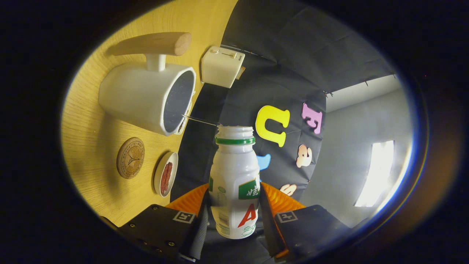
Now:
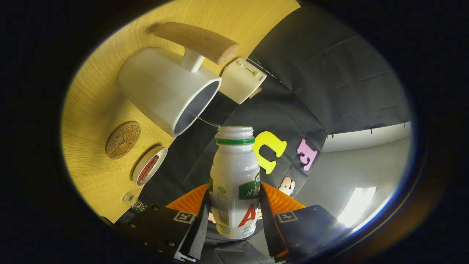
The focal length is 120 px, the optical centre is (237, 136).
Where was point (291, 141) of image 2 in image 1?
[293, 108]
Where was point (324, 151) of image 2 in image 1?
[329, 111]
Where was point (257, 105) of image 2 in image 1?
[247, 83]
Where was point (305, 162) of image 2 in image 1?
[314, 126]
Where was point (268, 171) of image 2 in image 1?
[280, 144]
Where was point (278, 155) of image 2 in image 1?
[285, 125]
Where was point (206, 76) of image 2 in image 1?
[174, 70]
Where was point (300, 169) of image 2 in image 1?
[311, 133]
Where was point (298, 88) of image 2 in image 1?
[281, 57]
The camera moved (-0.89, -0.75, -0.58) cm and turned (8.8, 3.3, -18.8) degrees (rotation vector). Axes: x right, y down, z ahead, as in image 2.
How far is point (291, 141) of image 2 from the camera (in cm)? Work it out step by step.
Same point in image 1: (293, 108)
Lens distortion: too large to triangulate
Depth by eye ≈ 118.9 cm
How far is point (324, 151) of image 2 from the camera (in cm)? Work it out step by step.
Same point in image 1: (329, 111)
Lens distortion: too large to triangulate
Depth by eye ≈ 246.9 cm
